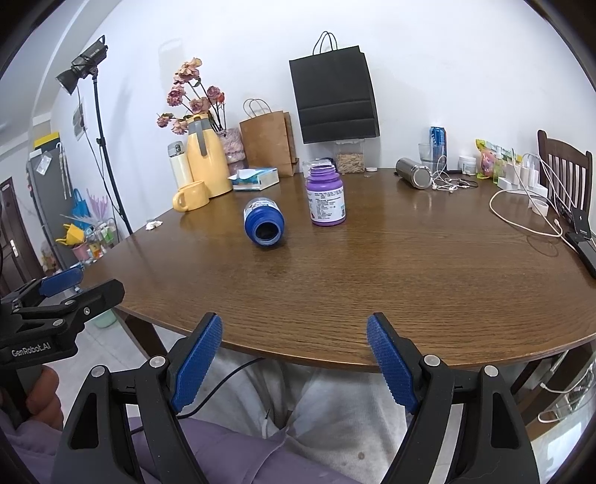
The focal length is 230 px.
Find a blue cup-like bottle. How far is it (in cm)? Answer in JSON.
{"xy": [264, 221], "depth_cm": 32.5}
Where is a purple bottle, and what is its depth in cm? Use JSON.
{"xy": [326, 196], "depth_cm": 36.5}
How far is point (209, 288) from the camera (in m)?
0.29
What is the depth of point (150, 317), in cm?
25.3
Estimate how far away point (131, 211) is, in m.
1.39
